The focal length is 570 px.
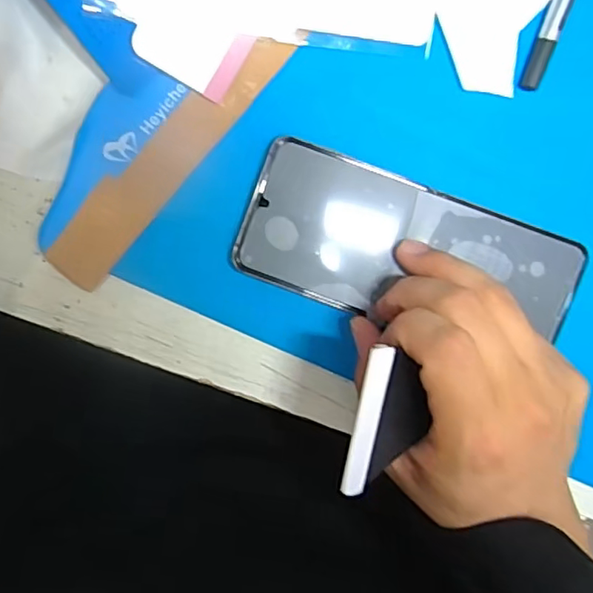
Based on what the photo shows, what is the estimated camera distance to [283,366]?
29.9 centimetres

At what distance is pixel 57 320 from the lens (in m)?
0.287

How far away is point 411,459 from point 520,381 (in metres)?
0.056

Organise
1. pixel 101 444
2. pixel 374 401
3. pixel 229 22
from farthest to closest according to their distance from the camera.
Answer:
pixel 101 444
pixel 229 22
pixel 374 401

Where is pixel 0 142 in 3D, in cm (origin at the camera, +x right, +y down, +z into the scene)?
(-14.8, -7.7, 26.2)

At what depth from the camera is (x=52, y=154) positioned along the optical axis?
27.5 centimetres

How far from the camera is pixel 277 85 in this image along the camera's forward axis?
0.894ft

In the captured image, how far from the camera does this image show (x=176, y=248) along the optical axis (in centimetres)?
28.0

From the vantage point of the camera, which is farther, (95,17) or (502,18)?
(502,18)

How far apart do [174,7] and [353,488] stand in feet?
0.725

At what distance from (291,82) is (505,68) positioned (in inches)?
4.11

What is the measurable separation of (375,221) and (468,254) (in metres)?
0.049

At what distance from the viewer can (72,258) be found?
27.8 cm

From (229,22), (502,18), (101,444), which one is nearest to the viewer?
(229,22)

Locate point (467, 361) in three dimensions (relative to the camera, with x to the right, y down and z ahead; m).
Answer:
(0.061, 0.023, 0.219)

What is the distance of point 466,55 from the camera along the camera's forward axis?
0.279 m

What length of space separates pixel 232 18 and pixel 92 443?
0.330 meters

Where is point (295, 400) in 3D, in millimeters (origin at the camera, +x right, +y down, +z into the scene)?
(-2, 53, 301)

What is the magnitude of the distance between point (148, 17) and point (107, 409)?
0.306m

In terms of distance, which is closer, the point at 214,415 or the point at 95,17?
the point at 95,17

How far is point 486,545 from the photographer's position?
11.31 inches

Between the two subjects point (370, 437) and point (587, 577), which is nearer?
point (370, 437)

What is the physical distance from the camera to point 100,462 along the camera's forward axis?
43.2 centimetres
